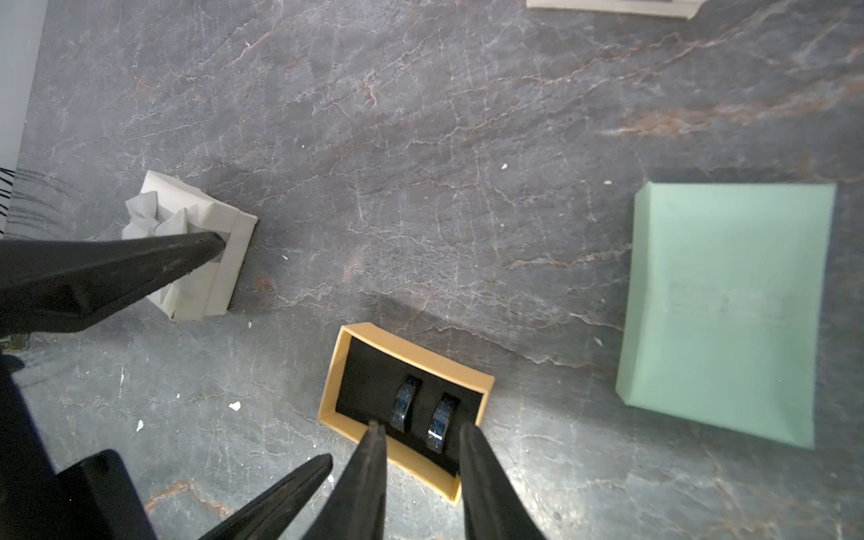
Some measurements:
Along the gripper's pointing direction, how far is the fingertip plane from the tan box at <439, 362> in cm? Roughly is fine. About 5 centimeters
